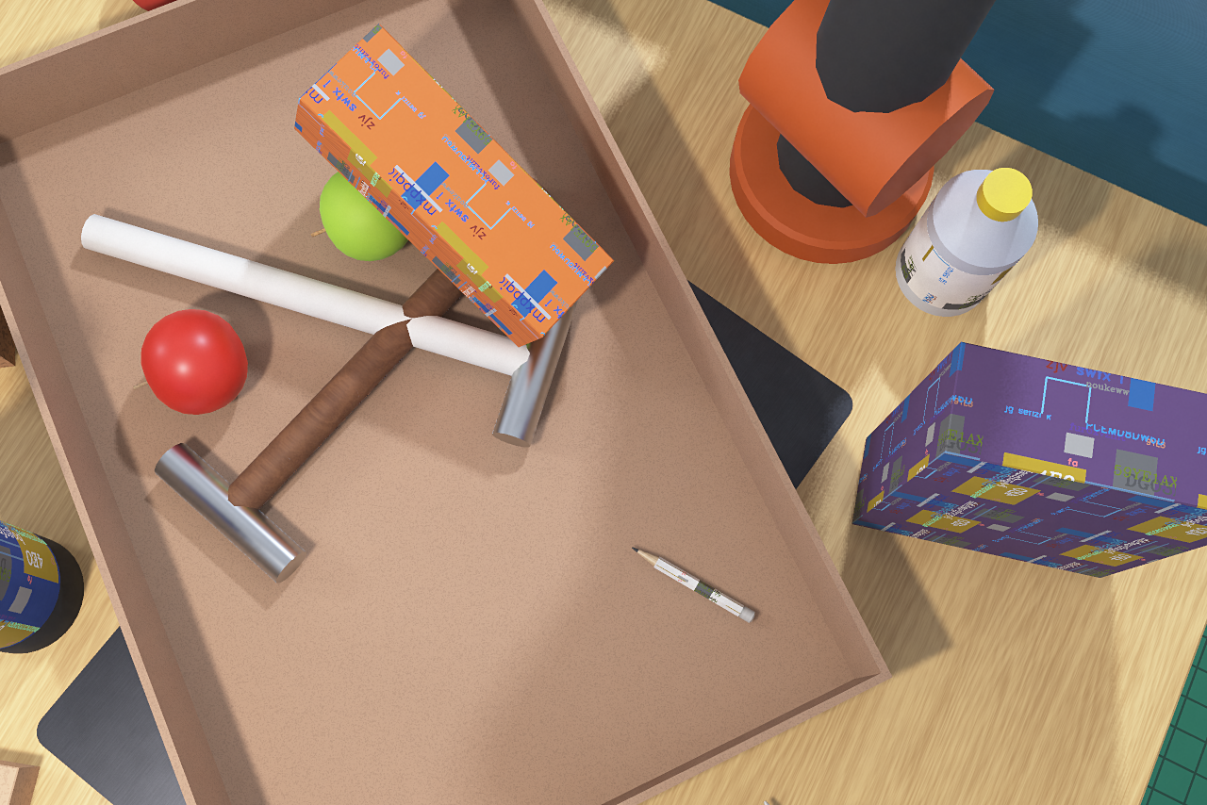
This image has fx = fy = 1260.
the depth at the hammer at pixel (x=352, y=313)?
(A) 0.844 m (B) 0.191 m (C) 0.091 m (D) 0.402 m
Answer:
A
Estimate depth: the spot at (x=917, y=392).
(A) 0.369 m (B) 0.726 m
Answer:
B
Depth reading at the pencil at pixel (x=698, y=586)?
(A) 0.819 m (B) 0.409 m
Answer:
A
Tell me if the spot at (x=641, y=295) is beyond 0.7 m from the camera.
(A) No (B) Yes
Answer:
B
what is distance of the box at pixel (x=449, y=188) to the camera
(A) 1.699 m (B) 0.760 m (C) 1.136 m
Answer:
B
Depth to the spot at (x=276, y=721), please.
(A) 0.797 m (B) 1.123 m (C) 0.566 m
Answer:
A
How much is the distance from the spot at (x=931, y=296) to the pencil at pixel (x=698, y=586)?
(A) 0.255 m (B) 0.410 m
Answer:
A
